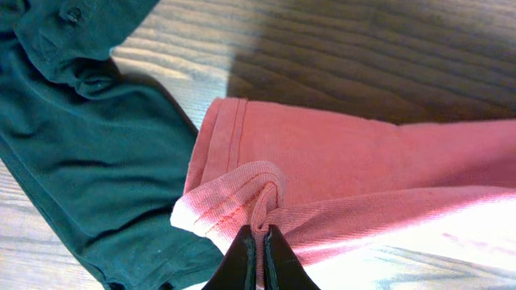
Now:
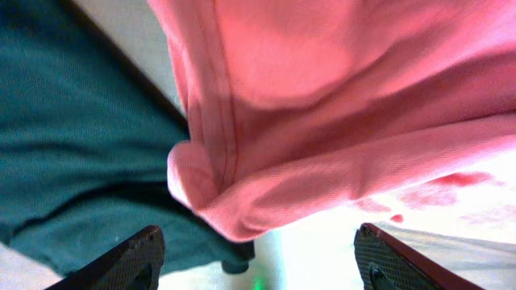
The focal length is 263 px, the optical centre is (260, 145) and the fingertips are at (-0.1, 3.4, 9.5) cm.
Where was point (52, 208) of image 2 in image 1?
[125, 222]
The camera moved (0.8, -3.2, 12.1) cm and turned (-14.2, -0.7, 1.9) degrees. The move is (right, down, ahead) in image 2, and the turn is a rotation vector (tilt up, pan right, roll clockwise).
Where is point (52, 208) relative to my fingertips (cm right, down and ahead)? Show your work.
Match in image 1: (125, 222)
Lens distortion: small
With the camera's turn undone = (125, 222) rotated by (14.2, 0.7, -1.9) degrees = (136, 159)
Parallax in x = 136 - 52 = 84 px
Pixels from centre = 136 - 260 = -124 px
Depth = (focal length · move right - pixels from centre · move ahead) / parallax = (263 · 0.8 - (-124) · 12.1) / 84 = (210.4 - (-1500.4)) / 84 = 1710.8 / 84 = 20.4 cm
Right of the camera ≈ -16.3 cm
Down from the camera ≈ 5.0 cm
Offset = (right, down, depth) - fingertips = (-16.3, 5.0, 20.4) - (-0.1, 3.4, 9.5) = (-16.2, 1.6, 10.9) cm
Between the fingers? no
